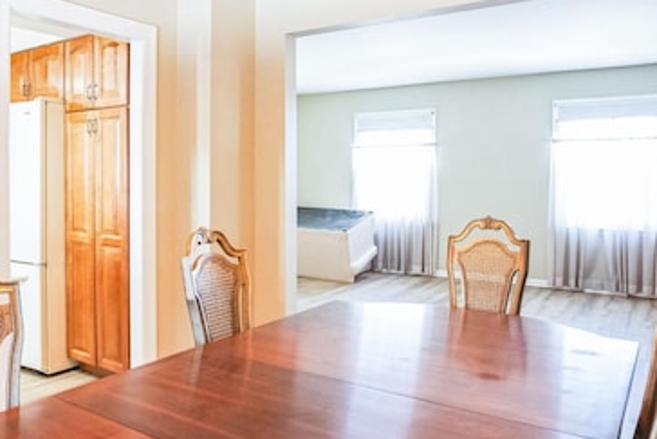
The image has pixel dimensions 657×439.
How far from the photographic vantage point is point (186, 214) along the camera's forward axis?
3294mm

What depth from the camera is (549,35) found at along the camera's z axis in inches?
187

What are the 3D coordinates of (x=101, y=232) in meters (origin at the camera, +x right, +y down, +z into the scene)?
(-1.44, 0.08, 3.47)

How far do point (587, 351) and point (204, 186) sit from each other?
6.87ft

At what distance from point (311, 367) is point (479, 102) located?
5.97m

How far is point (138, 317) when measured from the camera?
10.5ft

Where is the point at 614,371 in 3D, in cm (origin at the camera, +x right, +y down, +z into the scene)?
(81, 42, 173)

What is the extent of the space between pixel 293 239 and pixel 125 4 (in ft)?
5.59

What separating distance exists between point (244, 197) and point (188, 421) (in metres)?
2.32

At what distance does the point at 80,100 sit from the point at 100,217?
31.1 inches

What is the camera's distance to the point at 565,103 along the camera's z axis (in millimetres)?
6554

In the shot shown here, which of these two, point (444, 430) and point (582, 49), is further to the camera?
point (582, 49)

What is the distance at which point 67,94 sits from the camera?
11.8 feet

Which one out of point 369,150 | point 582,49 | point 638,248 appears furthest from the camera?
point 369,150

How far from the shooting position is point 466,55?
550cm

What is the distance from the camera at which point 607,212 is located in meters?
6.46

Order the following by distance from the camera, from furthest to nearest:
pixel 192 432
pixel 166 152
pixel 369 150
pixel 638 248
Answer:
pixel 369 150 > pixel 638 248 > pixel 166 152 > pixel 192 432

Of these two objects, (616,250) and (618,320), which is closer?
(618,320)

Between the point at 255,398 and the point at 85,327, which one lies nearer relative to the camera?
the point at 255,398

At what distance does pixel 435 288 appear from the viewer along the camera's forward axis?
6.73 meters

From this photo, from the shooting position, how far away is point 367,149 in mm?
7732

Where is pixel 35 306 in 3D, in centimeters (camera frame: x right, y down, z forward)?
(-189, 55, 351)

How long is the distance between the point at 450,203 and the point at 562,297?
166cm
